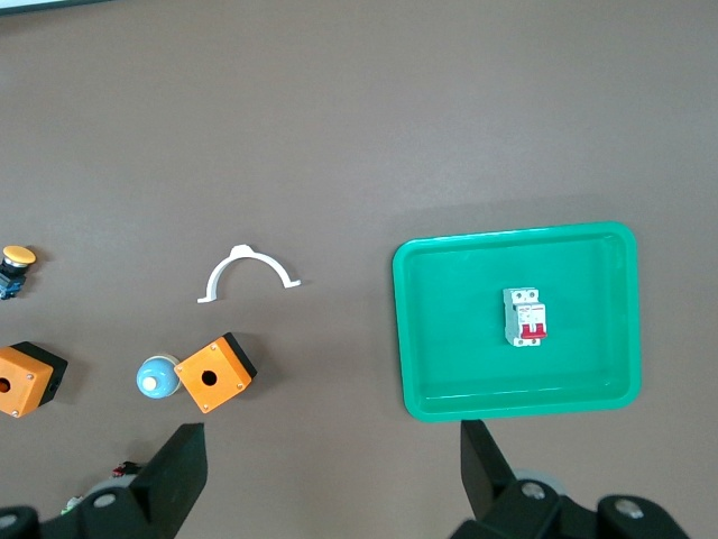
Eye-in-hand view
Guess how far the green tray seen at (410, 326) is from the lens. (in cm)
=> It's about 61.5 centimetres away.
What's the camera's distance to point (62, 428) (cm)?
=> 67.8 centimetres.
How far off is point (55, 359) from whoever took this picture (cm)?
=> Point (55, 359) sits about 65.6 centimetres away.
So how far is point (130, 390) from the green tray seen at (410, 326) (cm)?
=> roughly 44.2 centimetres
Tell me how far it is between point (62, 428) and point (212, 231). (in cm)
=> 39.9 centimetres or so.
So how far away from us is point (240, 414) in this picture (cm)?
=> Approximately 66.2 centimetres.
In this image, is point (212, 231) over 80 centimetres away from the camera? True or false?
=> false
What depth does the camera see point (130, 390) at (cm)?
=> The depth is 66.6 centimetres.
